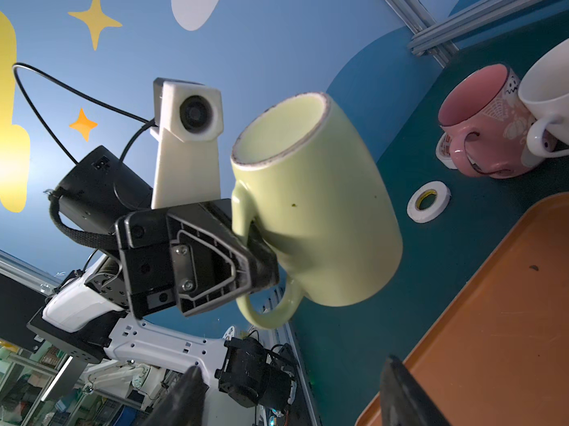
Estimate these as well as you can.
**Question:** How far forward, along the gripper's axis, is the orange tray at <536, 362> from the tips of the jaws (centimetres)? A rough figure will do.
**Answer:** That'd be 11 centimetres.

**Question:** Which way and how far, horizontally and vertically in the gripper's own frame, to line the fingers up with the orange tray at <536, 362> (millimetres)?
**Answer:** The gripper should go 238 millimetres to the right and 130 millimetres down.

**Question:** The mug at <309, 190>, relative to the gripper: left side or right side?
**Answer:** For the mug at <309, 190>, it's right.

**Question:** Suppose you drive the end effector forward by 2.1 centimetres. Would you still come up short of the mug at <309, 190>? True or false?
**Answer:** True

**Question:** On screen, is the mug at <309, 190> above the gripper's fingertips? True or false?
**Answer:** True.

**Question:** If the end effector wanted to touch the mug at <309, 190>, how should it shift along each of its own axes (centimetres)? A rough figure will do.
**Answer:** In the gripper's frame, the offset from the fingertips to the mug at <309, 190> is 1 centimetre to the right, 5 centimetres up and 5 centimetres forward.

